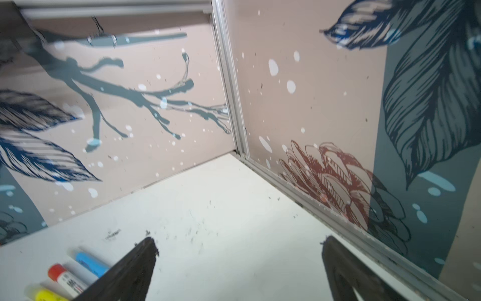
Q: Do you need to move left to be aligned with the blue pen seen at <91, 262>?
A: yes
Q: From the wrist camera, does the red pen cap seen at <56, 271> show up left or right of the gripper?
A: left
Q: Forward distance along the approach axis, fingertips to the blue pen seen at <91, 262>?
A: 10.7 cm
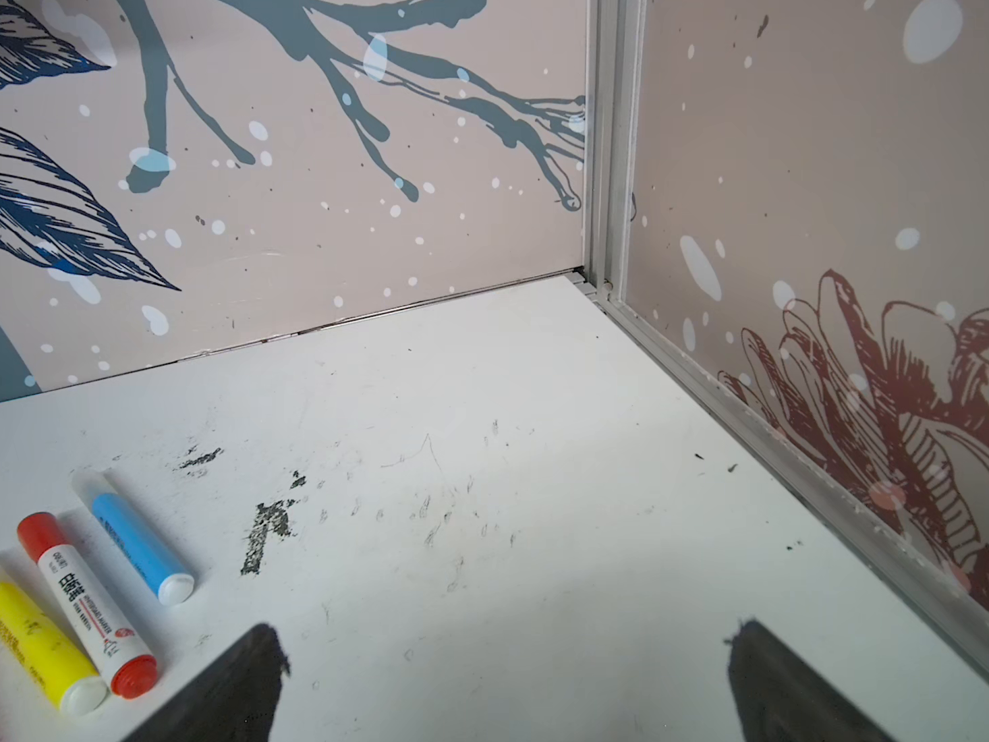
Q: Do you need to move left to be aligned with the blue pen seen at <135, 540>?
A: yes
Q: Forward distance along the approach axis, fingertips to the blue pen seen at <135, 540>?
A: 12.1 cm
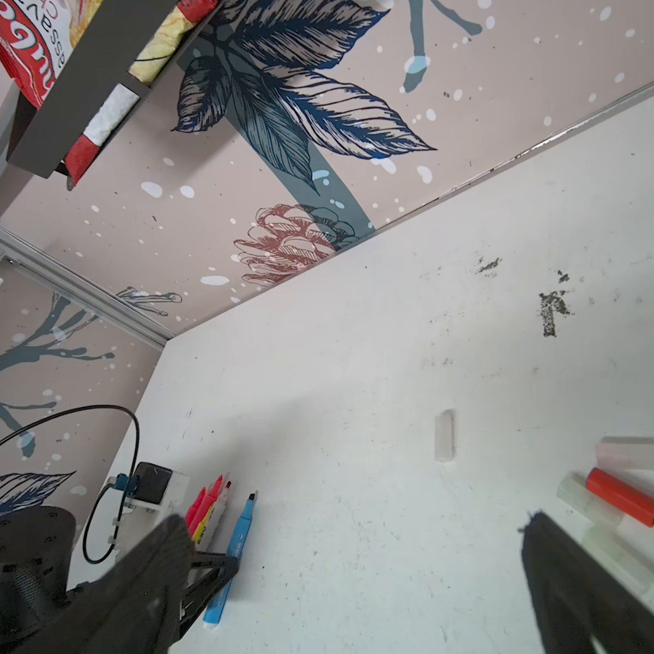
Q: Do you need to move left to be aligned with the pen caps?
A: no
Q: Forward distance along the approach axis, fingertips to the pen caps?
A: 9.7 cm
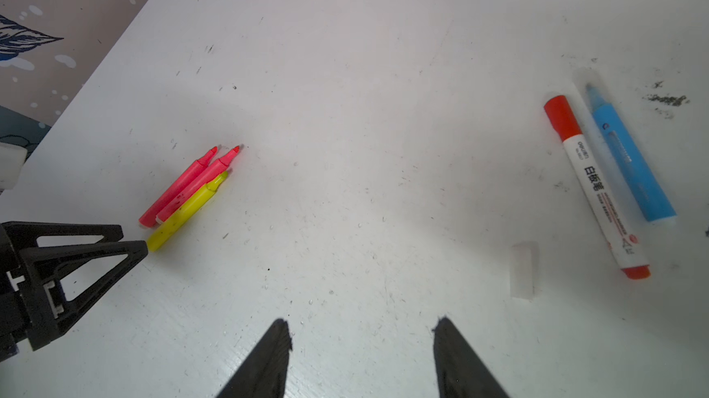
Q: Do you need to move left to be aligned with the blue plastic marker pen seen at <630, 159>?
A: no
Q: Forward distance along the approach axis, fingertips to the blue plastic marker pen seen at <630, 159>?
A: 13.4 cm
